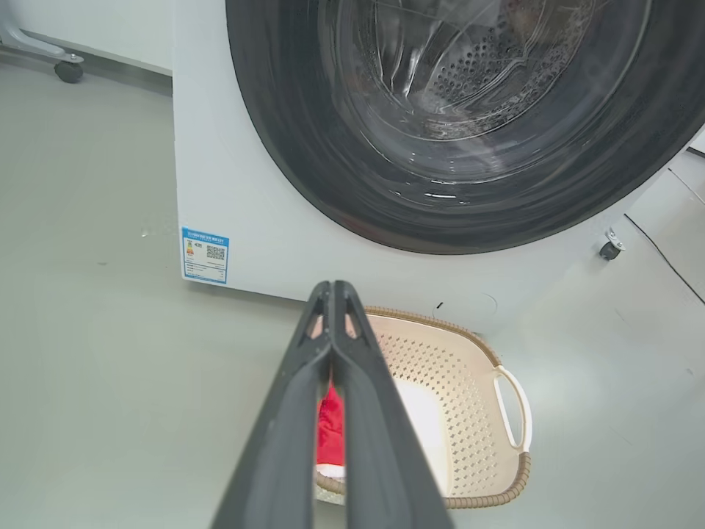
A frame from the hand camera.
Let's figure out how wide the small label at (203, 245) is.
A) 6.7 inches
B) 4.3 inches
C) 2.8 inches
C
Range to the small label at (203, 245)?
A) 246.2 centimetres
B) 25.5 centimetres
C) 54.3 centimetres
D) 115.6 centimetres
C
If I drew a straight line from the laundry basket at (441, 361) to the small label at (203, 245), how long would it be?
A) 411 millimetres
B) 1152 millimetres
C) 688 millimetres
A
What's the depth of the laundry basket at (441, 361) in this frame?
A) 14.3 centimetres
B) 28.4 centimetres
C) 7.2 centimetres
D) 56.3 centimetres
D
